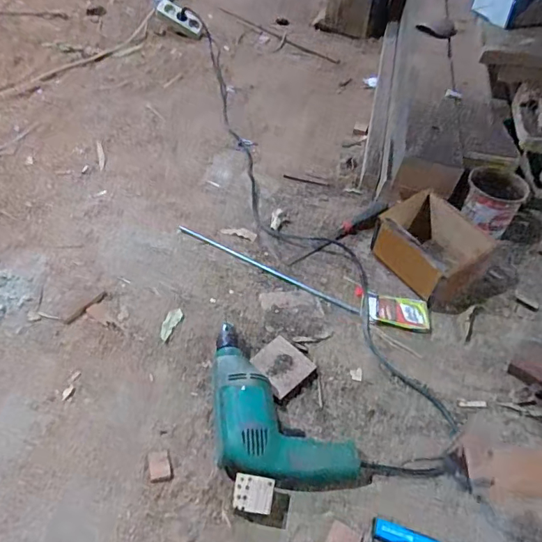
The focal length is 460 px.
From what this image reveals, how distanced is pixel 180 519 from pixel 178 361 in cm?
22.9

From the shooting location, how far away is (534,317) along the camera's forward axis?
33.06 inches

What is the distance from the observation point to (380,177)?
109.4cm

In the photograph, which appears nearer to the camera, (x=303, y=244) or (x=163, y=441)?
(x=163, y=441)

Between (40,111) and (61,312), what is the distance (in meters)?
0.78

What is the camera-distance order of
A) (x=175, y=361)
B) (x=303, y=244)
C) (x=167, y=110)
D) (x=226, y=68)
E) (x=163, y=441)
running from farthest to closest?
(x=226, y=68) → (x=167, y=110) → (x=303, y=244) → (x=175, y=361) → (x=163, y=441)

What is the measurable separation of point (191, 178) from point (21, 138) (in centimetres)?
48.9

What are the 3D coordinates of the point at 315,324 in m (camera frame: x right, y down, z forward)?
(0.076, 0.092, 0.787)

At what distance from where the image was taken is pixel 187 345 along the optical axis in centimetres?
74.7

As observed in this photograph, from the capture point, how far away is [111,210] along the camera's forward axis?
1010mm

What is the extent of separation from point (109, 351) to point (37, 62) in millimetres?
1210

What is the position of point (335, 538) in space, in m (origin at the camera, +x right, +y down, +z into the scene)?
(0.078, 0.325, 0.563)

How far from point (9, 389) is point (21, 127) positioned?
0.83m

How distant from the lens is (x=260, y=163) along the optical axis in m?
1.17

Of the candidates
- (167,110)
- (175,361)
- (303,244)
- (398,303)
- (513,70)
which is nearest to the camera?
(175,361)

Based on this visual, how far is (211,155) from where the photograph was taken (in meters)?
1.19

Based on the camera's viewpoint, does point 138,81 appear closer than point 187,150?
No

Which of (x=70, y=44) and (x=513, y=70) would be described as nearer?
(x=513, y=70)

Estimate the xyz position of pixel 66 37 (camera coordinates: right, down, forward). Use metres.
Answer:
(-0.711, -0.811, 1.614)

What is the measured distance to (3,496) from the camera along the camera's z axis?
589mm

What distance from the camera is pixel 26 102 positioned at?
1.32 meters

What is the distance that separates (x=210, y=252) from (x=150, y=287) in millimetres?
136

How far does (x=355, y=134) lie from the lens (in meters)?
1.33
